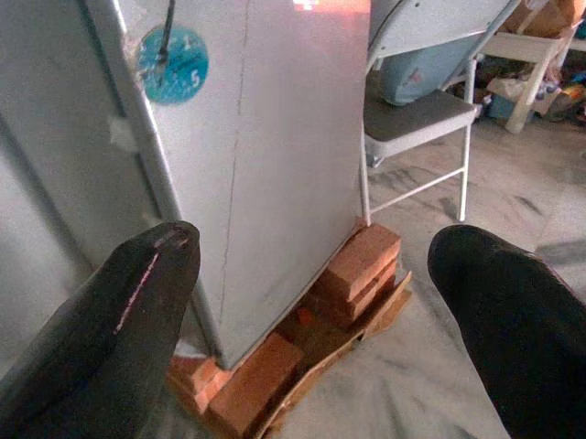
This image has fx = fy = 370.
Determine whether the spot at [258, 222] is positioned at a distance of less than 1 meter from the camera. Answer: Yes.
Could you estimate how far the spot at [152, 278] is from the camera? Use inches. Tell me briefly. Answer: From the lens, the spot at [152, 278] is about 2.8 inches away.
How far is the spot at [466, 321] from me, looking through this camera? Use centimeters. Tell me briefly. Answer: The z-distance from the camera to the spot at [466, 321] is 8.8 centimeters.
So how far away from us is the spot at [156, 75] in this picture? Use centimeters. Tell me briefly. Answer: Looking through the camera, the spot at [156, 75] is about 34.1 centimeters away.
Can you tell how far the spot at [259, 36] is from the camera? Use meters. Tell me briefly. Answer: Measured from the camera, the spot at [259, 36] is 0.424 meters away.
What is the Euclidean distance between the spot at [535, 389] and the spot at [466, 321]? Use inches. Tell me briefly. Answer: The spot at [466, 321] lies at a distance from the spot at [535, 389] of about 0.9 inches.
